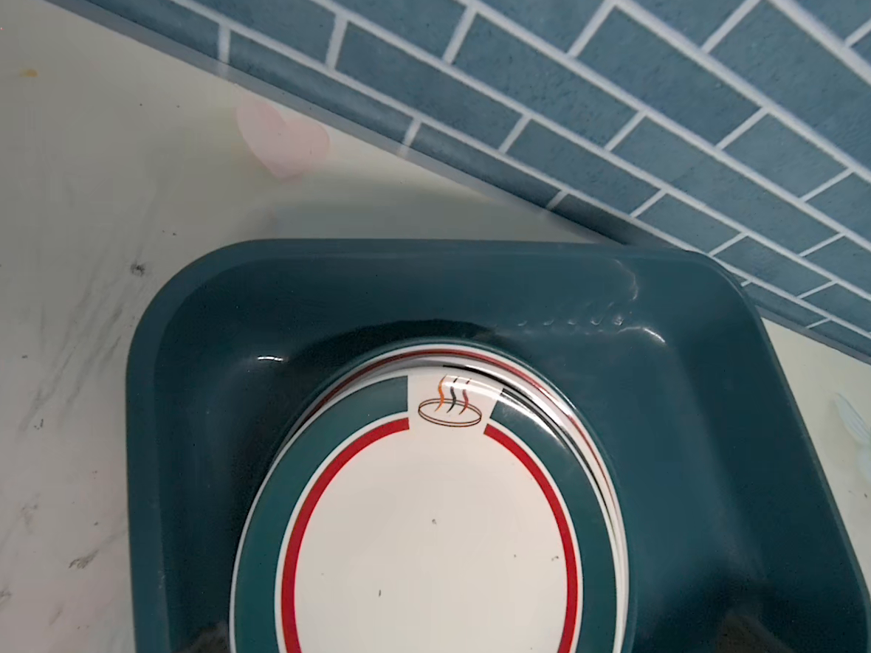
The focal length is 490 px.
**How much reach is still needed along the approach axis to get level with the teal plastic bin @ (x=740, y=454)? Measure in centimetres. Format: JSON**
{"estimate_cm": 21.1}

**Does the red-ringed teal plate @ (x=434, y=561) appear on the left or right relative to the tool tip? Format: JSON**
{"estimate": "left"}

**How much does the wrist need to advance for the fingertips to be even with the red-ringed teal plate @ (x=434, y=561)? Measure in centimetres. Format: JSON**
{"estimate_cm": 11.0}

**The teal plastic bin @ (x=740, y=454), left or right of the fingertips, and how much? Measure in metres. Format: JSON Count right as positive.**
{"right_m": 0.188}

